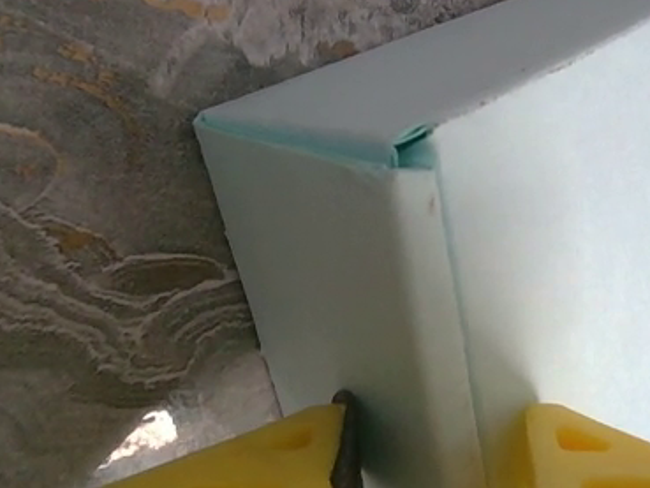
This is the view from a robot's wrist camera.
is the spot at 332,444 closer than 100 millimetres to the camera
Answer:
yes
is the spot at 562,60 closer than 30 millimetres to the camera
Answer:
no
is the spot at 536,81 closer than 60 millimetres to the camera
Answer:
no
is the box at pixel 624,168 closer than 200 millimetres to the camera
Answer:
yes
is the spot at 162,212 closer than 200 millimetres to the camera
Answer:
yes
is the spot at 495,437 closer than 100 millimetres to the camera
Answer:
yes
